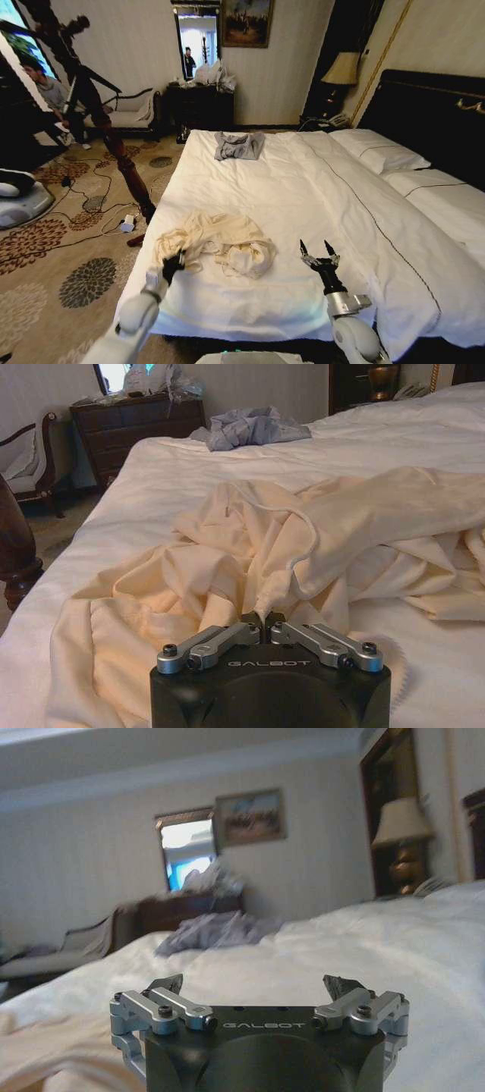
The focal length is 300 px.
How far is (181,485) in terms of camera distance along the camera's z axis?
645 millimetres

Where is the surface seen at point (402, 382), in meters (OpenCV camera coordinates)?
(1.326, -1.386, 2.447)

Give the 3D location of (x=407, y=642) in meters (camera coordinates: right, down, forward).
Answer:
(0.124, 0.069, 0.223)

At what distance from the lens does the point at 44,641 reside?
0.801 ft

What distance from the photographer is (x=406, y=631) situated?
232 millimetres

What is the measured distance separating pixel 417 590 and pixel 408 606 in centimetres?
1.5

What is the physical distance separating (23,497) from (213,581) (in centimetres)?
300.3

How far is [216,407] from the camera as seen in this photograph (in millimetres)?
3334

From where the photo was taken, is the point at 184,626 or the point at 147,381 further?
the point at 147,381

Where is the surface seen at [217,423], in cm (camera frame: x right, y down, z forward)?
(-10.3, -50.4, 118.9)

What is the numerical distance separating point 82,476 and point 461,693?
12.302 ft

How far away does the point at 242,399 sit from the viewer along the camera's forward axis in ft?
11.03

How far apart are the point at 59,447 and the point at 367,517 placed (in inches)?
120.89

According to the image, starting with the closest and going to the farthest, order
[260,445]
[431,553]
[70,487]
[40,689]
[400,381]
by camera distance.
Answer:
[40,689], [431,553], [260,445], [400,381], [70,487]

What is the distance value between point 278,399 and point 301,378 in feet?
1.18

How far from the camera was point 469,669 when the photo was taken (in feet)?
0.65

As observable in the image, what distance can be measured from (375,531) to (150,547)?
0.27m

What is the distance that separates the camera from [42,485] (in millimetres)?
2563

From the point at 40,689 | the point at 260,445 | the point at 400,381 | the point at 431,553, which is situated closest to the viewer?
the point at 40,689

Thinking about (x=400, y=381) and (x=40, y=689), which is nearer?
(x=40, y=689)

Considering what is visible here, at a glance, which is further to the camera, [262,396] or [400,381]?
[262,396]

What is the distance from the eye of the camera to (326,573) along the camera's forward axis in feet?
0.75

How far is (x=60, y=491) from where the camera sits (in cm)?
326.9
